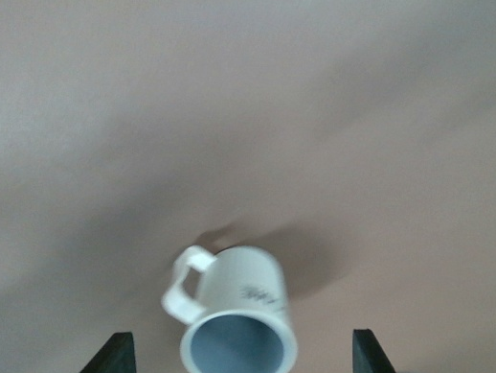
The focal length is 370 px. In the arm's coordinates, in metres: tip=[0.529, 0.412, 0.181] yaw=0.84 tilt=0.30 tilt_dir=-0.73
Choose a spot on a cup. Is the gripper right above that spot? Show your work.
Cup: at (239, 326)
Going straight down, the gripper lands at: (255, 183)
Gap right in the image: about -0.015 m
Gap up in the image: about -0.110 m
Image right, in the arm's axes = (cos(yaw), sin(yaw)) = (cos(0.84), sin(0.84)) = (0.667, 0.745)
Image up, in the arm's axes = (-sin(yaw), cos(yaw)) = (-0.745, 0.667)
Move = gap right * image right + gap up * image up = -0.015 * (0.667, 0.745) + (-0.110) * (-0.745, 0.667) = (0.072, -0.085) m
Goal = tip + move = (0.529, 0.412) + (0.072, -0.085) = (0.601, 0.327) m
Length of the move = sqrt(0.072^2 + (-0.085)^2) = 0.111 m
Lined up (within 0.02 m)? 0.111 >= 0.02, so no
